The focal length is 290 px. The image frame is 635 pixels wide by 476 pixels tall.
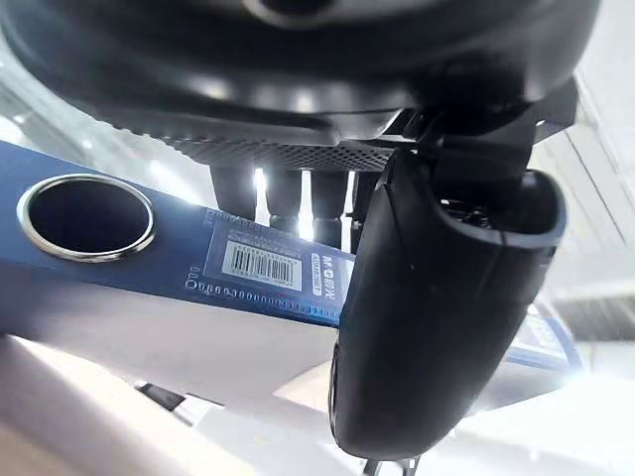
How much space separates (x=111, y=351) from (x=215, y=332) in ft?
0.151

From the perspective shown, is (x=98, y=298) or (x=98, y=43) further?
(x=98, y=298)

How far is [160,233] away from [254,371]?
0.072 meters

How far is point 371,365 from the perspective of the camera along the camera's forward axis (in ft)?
0.201

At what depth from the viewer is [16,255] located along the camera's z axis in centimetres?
7.2

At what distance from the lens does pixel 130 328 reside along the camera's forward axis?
0.098 metres

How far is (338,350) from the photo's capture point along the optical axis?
0.074 meters

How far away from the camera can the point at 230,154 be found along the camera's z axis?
3.41 inches

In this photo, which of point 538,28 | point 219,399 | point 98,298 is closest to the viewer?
point 538,28

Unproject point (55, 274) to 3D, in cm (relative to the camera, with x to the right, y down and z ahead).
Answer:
(-6.9, 0.5, 7.5)

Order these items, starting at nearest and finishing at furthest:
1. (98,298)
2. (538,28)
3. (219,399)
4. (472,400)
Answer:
1. (538,28)
2. (472,400)
3. (98,298)
4. (219,399)

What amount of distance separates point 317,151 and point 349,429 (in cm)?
7.0

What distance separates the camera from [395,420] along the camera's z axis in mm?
63

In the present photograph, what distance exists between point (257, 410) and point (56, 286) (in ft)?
0.401

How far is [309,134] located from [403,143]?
0.020 meters

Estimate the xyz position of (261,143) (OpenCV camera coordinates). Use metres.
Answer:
(-0.016, -0.026, 0.071)

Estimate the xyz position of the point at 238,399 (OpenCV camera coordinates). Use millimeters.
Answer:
(-47, 76, 155)

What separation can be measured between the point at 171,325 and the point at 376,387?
2.77 inches

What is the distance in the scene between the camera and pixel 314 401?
15.0 centimetres

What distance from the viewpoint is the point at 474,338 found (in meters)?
0.053

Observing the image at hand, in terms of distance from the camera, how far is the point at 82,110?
0.054 meters

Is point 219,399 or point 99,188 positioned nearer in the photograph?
point 99,188

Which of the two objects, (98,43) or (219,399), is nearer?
(98,43)
